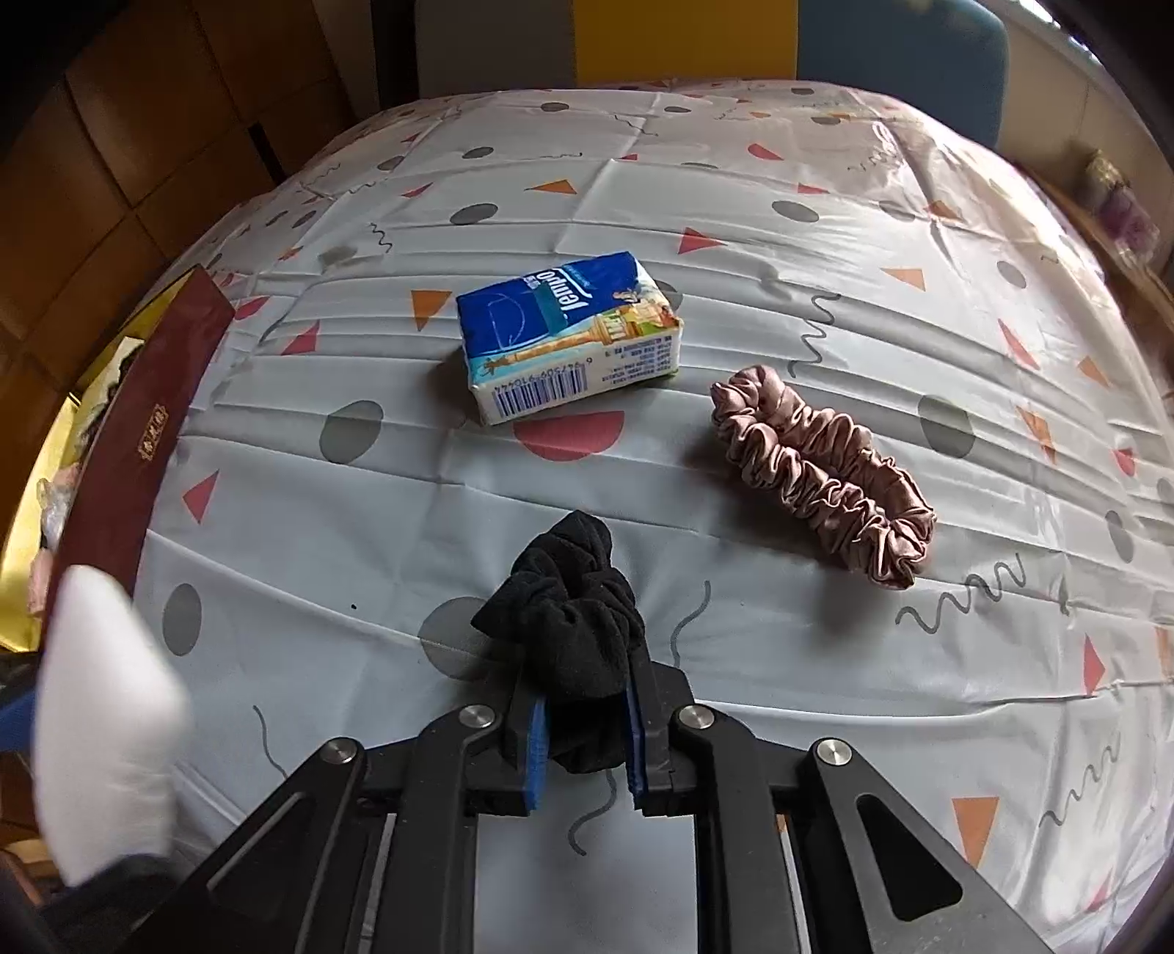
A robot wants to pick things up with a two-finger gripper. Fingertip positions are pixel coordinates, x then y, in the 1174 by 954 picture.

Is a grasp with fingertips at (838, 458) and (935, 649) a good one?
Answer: No

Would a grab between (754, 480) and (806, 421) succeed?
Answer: No

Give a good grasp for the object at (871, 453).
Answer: [[762, 539], [858, 423]]

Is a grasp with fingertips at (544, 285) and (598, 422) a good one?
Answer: Yes

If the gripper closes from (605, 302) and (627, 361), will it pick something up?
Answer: No

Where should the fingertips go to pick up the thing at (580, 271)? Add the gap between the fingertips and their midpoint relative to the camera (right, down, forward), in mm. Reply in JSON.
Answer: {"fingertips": [[455, 379], [685, 334]], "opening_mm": 87, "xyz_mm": [-5, -58, 157]}

